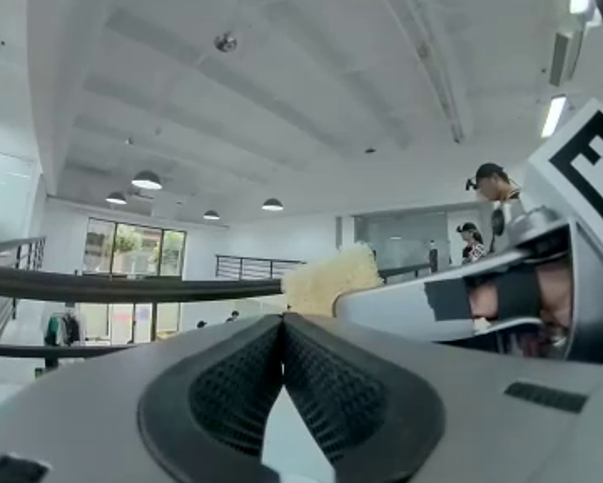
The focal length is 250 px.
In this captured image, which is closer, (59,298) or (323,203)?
(59,298)

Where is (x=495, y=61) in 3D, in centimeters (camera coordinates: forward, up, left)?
(233.0, 222.6, -263.0)

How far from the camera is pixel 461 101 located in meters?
3.20

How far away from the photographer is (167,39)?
2244mm

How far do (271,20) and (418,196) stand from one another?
437.8cm

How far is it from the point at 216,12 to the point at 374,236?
5265 millimetres

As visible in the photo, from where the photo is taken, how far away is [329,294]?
0.17m

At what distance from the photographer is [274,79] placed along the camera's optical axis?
3171 millimetres

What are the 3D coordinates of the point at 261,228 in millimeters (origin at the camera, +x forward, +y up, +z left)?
(6273, 328, 1009)

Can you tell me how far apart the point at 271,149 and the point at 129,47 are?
11.516ft

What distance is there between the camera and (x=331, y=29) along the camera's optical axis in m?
2.25

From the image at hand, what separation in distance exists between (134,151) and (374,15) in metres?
5.20

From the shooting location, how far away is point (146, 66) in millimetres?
2548

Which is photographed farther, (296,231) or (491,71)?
(296,231)

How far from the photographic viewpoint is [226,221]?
647.6cm

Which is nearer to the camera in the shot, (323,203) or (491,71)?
(491,71)

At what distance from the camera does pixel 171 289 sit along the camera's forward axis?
2.862 ft

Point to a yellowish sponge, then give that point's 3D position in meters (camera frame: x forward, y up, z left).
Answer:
(333, 276), at (0.173, -0.024, -0.022)
